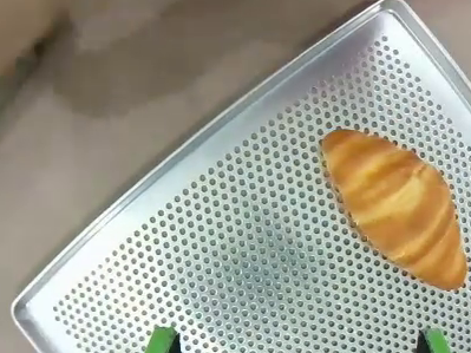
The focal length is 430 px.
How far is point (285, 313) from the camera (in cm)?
31.3
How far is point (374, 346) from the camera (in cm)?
31.8
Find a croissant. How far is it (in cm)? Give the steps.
Position in the image: (397, 201)
Opposite edges: (363, 232), (441, 177)
Span in pixels = √((441 − 363)² + (232 − 177)²) = 95 px
Physical span ≈ 6.4 cm
Distance from the camera = focal length × physical span ÷ span in pixels = 430 × 6.4 ÷ 95 = 29.0 cm
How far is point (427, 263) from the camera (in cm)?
28.6
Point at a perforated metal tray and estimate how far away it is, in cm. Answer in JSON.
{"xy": [231, 246], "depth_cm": 30.8}
